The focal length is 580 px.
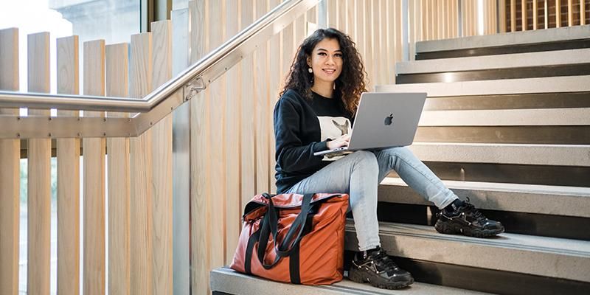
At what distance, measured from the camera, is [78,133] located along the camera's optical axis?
160cm

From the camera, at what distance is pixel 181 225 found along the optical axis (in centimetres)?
215

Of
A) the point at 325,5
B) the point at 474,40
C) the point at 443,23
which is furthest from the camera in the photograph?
the point at 443,23

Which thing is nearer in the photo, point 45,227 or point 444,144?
point 45,227

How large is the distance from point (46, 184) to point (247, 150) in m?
0.88

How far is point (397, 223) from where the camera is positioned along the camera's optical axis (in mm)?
2268

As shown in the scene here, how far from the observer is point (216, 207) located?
2139 mm

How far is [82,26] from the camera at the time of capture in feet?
7.64

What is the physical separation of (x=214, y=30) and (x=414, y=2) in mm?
2012

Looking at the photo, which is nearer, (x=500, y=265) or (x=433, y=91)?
(x=500, y=265)

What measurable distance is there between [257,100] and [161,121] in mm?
483

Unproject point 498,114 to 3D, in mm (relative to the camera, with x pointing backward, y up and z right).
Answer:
(-2645, 148, 919)

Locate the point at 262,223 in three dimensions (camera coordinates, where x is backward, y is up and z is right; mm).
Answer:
(-1888, -246, -106)

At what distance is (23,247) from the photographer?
6.64ft

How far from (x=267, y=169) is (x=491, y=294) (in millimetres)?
983

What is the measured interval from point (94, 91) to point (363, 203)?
0.88m

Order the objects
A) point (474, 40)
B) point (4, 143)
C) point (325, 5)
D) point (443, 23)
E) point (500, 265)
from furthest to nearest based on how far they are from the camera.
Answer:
1. point (443, 23)
2. point (474, 40)
3. point (325, 5)
4. point (500, 265)
5. point (4, 143)

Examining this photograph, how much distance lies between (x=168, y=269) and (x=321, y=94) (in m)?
0.88

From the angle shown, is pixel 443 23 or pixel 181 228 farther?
pixel 443 23

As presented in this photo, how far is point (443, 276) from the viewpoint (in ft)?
6.16

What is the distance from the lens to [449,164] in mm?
2465

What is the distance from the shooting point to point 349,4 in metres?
3.06

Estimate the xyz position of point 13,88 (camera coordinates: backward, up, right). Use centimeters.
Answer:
(-147, 15, -71)
